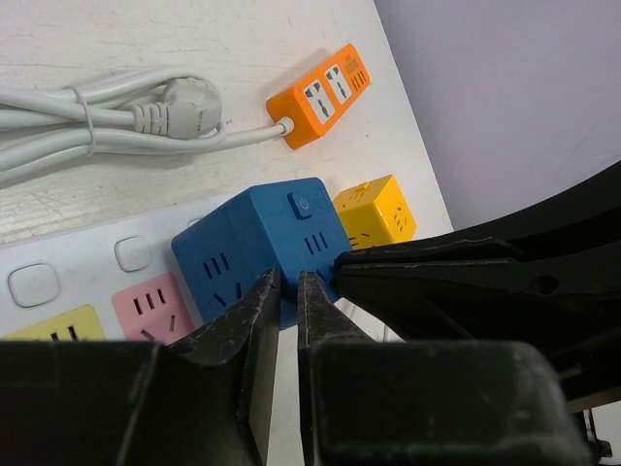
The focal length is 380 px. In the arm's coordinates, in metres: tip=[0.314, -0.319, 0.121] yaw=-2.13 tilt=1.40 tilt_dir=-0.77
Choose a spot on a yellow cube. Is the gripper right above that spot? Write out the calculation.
Yellow cube: pixel (374, 211)
Where the gripper would land: (211, 299)
Gap right in the image ≈ 0.146 m
Gap up in the image ≈ 0.102 m
Image right, in the arm's axes = (cos(yaw), sin(yaw)) = (cos(-2.13), sin(-2.13)) = (-0.531, -0.848)
Image up, in the arm's axes = (-sin(yaw), cos(yaw)) = (0.848, -0.531)
Move = gap right × image right + gap up × image up = 0.146 × (-0.531, -0.848) + 0.102 × (0.848, -0.531) = (0.009, -0.178) m
Goal = tip + move = (0.314, -0.319) + (0.009, -0.178) = (0.323, -0.497) m
Distance to move = √(0.009² + (-0.178)²) = 0.178 m
Lined up (within 0.02 m)? 0.178 ≥ 0.02, so no
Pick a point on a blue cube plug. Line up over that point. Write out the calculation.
Blue cube plug: pixel (283, 225)
Where the gripper would land: (211, 299)
Gap right in the image ≈ -0.001 m
Gap up in the image ≈ 0.023 m
Image right, in the arm's axes = (cos(yaw), sin(yaw)) = (cos(-2.13), sin(-2.13)) = (-0.531, -0.848)
Image up, in the arm's axes = (-sin(yaw), cos(yaw)) = (0.848, -0.531)
Move = gap right × image right + gap up × image up = -0.001 × (-0.531, -0.848) + 0.023 × (0.848, -0.531) = (0.020, -0.011) m
Goal = tip + move = (0.314, -0.319) + (0.020, -0.011) = (0.334, -0.330) m
Distance to move = √(0.020² + (-0.011)²) = 0.023 m
Lined up before the move (within 0.02 m)? 0.023 ≥ 0.02, so no
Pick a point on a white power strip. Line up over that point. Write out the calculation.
White power strip: pixel (59, 274)
Where the gripper would land: (211, 299)
Gap right in the image ≈ -0.058 m
Gap up in the image ≈ 0.002 m
Image right, in the arm's axes = (cos(yaw), sin(yaw)) = (cos(-2.13), sin(-2.13)) = (-0.531, -0.848)
Image up, in the arm's axes = (-sin(yaw), cos(yaw)) = (0.848, -0.531)
Move = gap right × image right + gap up × image up = -0.058 × (-0.531, -0.848) + 0.002 × (0.848, -0.531) = (0.032, 0.048) m
Goal = tip + move = (0.314, -0.319) + (0.032, 0.048) = (0.346, -0.271) m
Distance to move = √(0.032² + 0.048²) = 0.058 m
Lined up before the move (within 0.02 m)? 0.058 ≥ 0.02, so no
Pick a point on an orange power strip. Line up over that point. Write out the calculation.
Orange power strip: pixel (320, 97)
Where the gripper would land: (211, 299)
Gap right in the image ≈ 0.101 m
Gap up in the image ≈ 0.202 m
Image right, in the arm's axes = (cos(yaw), sin(yaw)) = (cos(-2.13), sin(-2.13)) = (-0.531, -0.848)
Image up, in the arm's axes = (-sin(yaw), cos(yaw)) = (0.848, -0.531)
Move = gap right × image right + gap up × image up = 0.101 × (-0.531, -0.848) + 0.202 × (0.848, -0.531) = (0.118, -0.193) m
Goal = tip + move = (0.314, -0.319) + (0.118, -0.193) = (0.432, -0.512) m
Distance to move = √(0.118² + (-0.193)²) = 0.226 m
Lined up before the move (within 0.02 m)? 0.226 ≥ 0.02, so no
